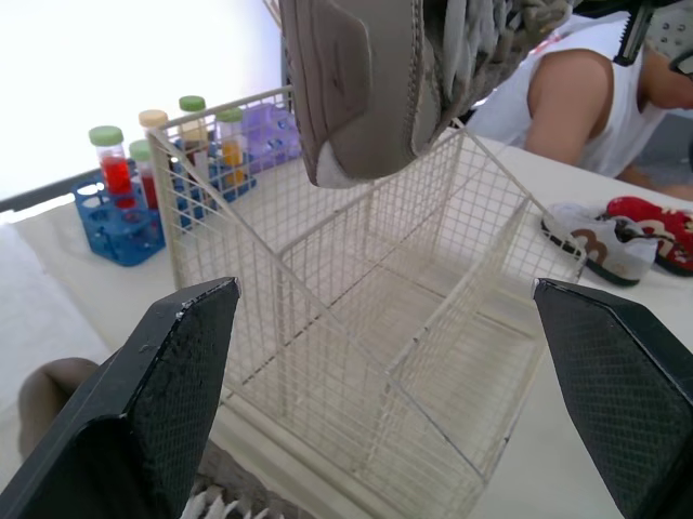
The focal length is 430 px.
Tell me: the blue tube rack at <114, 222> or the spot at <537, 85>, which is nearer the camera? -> The blue tube rack at <114, 222>.
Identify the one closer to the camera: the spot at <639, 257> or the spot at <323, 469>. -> The spot at <323, 469>.
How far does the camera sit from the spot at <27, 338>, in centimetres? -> 37.0 cm.
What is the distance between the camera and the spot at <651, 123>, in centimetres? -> 91.8 cm.
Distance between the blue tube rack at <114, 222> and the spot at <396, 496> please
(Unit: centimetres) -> 38.1 cm.
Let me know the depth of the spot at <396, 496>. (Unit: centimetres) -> 29.3 cm.
